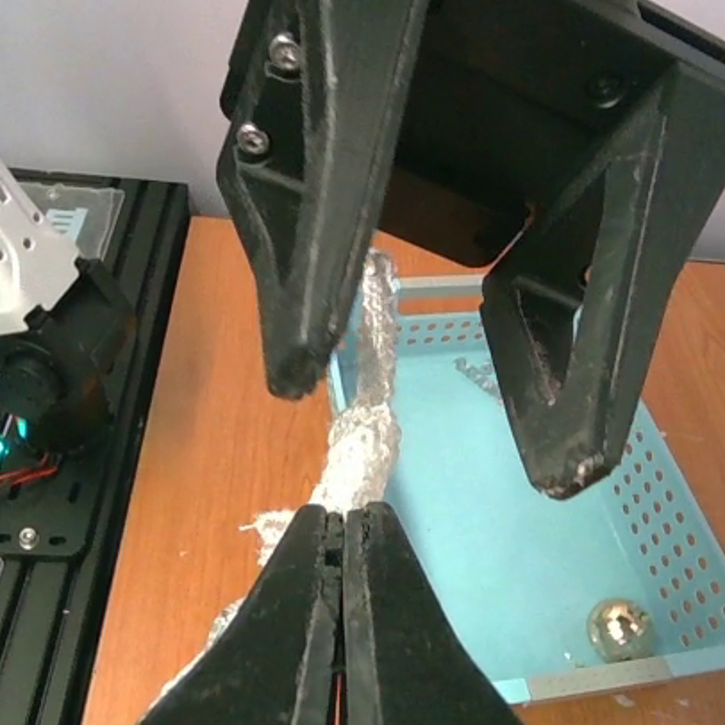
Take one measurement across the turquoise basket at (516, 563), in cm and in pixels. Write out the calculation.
Actual size: about 29.3 cm
Edges: (445, 315), (638, 685)
Size in pixels = sqrt((638 - 445)^2 + (685 - 315)^2) = 417 px
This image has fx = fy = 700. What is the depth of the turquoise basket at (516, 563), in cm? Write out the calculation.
Distance = focal length * actual size / size in pixels = 700 * 29.3 / 417 = 49.2 cm
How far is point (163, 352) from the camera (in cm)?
57.7
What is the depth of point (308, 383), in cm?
9.4
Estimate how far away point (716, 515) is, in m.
0.527
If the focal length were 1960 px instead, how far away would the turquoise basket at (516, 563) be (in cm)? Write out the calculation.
Distance = focal length * actual size / size in pixels = 1960 * 29.3 / 417 = 137.7 cm
